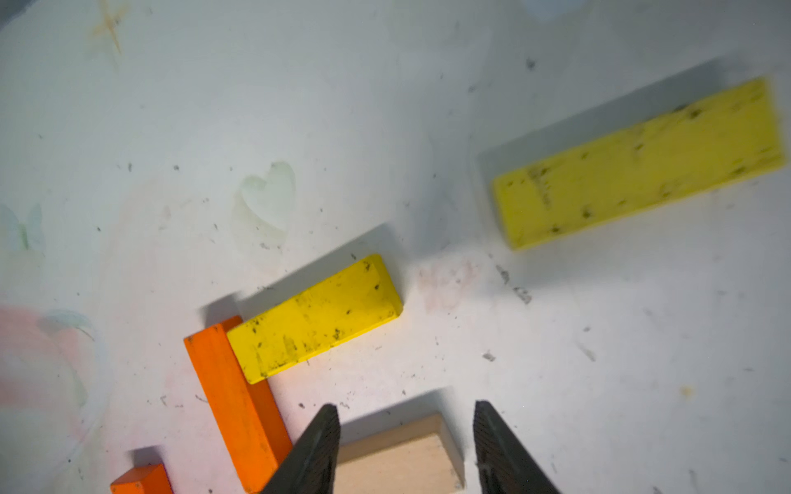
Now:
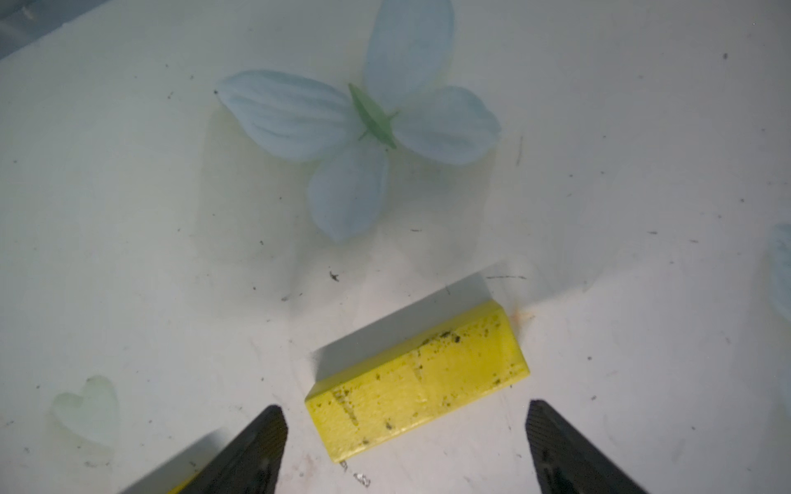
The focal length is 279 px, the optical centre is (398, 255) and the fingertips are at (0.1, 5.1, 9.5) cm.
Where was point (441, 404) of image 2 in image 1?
[656, 193]
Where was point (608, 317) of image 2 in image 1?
out of view
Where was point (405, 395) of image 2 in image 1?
[612, 179]
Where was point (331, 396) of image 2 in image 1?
[526, 174]
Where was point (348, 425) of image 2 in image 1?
[539, 209]
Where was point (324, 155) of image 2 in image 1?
out of view
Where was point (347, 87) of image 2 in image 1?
out of view
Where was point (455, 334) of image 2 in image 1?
[692, 109]
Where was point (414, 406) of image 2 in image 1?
[622, 193]
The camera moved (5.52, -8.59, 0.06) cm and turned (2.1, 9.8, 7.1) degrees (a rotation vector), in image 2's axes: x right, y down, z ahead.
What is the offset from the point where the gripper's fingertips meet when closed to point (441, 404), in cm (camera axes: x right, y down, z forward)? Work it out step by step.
In image 1: (656, 193)
Lens distortion: small
With the camera's turn undone = (656, 193) rotated by (-2.1, -9.8, -7.1) degrees = (570, 186)
Shift in y = 186 − 404 = -218 px
Pixels from centre = 186 − 255 = -69 px
Depth = (focal length × move down − pixels from centre × move ahead) / shift = (279 × (-8.59) − (-69) × 0.06) / (-218) = (-2396.61 − (-4.14)) / (-218) = -2392.47 / (-218) = 11.0 cm
Right of the camera ≈ 1.7 cm
Down from the camera ≈ 5.5 cm
From the fingertips = (right, down, depth) − fingertips = (1.7, 5.5, 11.0) − (0.1, 5.1, 9.5) = (1.6, 0.4, 1.5) cm
Between the fingers? maybe
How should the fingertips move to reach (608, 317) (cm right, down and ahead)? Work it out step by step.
In image 1: out of view, so can't triangulate
Depth ≈ 12.6 cm
Right of the camera ≈ 9.5 cm
Down from the camera ≈ 2.6 cm
From the fingertips = (right, down, depth) − fingertips = (9.5, 2.6, 12.6) − (0.1, 5.1, 9.5) = (9.4, -2.5, 3.1) cm
Between the fingers? no
